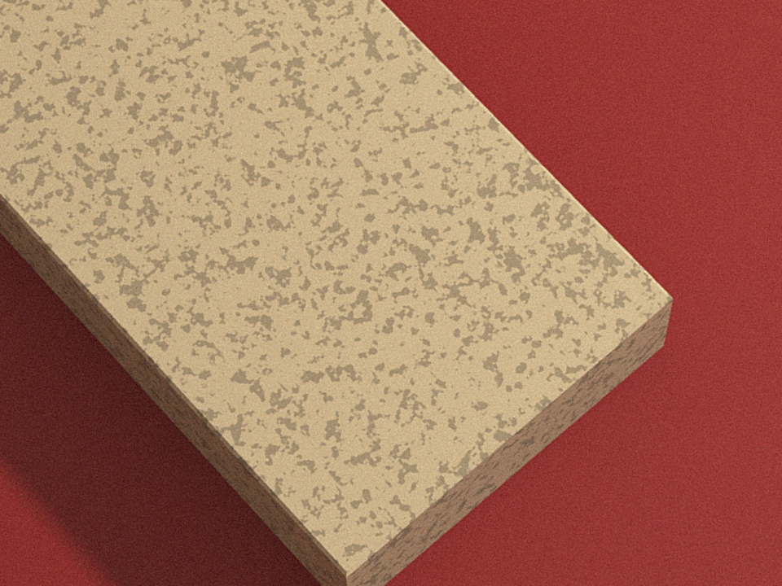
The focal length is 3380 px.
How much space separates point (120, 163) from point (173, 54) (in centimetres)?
3.0

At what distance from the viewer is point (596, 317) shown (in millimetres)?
760

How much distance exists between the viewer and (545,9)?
82.4 cm

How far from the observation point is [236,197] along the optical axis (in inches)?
30.35

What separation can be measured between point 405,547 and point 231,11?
13.2cm

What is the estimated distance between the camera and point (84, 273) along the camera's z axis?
2.509 ft

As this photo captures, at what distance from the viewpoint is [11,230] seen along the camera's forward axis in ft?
2.586

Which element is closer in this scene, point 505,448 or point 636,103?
point 505,448

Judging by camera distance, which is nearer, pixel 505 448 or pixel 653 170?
pixel 505 448

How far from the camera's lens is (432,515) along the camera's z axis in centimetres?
75.4

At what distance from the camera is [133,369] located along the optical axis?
781mm

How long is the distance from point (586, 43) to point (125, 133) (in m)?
0.119

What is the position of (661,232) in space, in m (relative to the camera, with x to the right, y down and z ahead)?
(0.064, -0.014, 0.803)

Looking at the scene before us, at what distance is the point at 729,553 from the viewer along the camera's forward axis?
77.5 centimetres

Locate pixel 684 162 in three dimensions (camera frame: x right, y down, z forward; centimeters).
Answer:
(7.0, -3.1, 80.9)

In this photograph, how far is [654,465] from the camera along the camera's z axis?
783 mm

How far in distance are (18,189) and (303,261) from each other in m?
0.068

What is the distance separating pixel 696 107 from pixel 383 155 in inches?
3.40

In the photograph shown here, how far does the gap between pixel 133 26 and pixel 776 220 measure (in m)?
0.159

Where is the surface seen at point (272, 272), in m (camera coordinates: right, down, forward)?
(-0.027, -0.005, 0.764)
